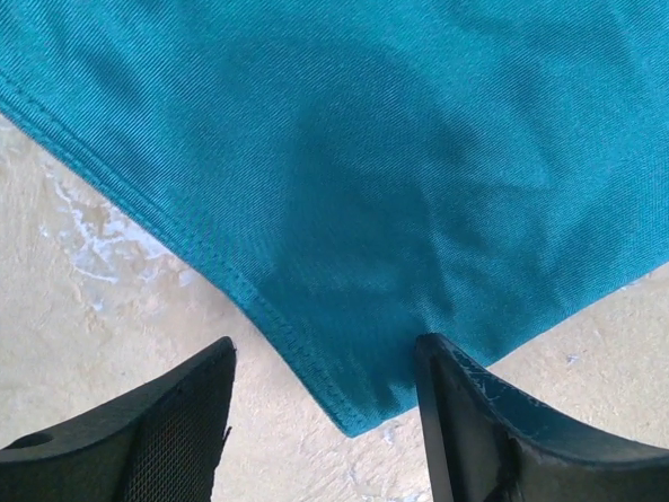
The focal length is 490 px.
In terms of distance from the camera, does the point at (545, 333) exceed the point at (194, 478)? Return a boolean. true
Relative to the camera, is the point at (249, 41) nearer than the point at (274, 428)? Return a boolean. true
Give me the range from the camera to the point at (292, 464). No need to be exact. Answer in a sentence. The distance between the lens and the point at (292, 464) is 8in.
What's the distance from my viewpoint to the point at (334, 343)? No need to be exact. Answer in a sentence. The point at (334, 343) lies at roughly 6in from the camera.
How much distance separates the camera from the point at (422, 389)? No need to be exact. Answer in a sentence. The point at (422, 389) has a depth from the camera of 6in.
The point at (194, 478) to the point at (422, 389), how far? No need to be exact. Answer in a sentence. The point at (194, 478) and the point at (422, 389) sit about 3in from each other.
